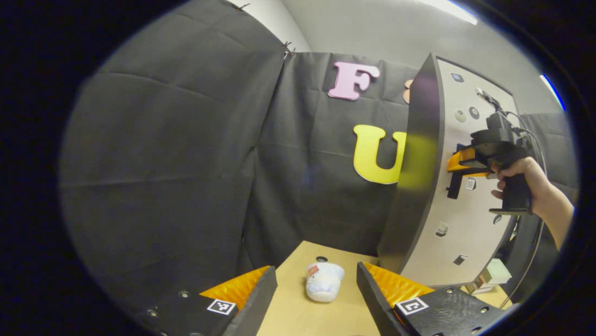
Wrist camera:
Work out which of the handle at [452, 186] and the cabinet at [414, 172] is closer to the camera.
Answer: handle
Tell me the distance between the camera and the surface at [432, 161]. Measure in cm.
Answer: 35.3
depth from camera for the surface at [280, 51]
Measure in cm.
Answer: 97.8
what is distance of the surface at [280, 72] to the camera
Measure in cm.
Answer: 99.3
